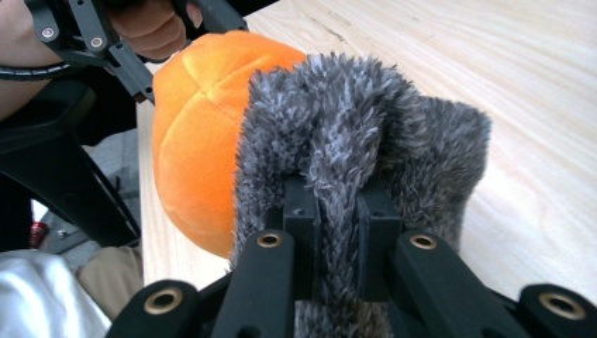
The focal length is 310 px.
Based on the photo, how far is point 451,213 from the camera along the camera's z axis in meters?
0.110

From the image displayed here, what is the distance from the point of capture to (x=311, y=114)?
80 millimetres

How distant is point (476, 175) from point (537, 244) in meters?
0.102

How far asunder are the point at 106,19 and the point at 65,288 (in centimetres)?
28.3

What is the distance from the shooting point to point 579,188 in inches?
7.12

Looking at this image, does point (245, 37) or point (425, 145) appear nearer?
point (425, 145)

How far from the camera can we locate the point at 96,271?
32.6 cm

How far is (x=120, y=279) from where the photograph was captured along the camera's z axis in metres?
0.318

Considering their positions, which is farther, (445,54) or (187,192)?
(445,54)

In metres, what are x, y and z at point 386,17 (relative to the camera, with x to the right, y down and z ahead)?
(0.108, -0.185, 0.372)

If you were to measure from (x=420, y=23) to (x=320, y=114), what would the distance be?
33.0 centimetres

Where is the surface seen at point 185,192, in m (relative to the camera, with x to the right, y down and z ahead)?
(-0.049, 0.010, 0.133)

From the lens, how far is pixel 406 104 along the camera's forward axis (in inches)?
3.36

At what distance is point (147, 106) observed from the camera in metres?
0.388

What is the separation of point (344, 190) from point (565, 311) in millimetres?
48

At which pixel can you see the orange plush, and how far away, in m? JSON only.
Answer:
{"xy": [196, 120], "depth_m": 0.127}

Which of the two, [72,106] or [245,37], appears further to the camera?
[72,106]

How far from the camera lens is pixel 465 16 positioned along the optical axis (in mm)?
328
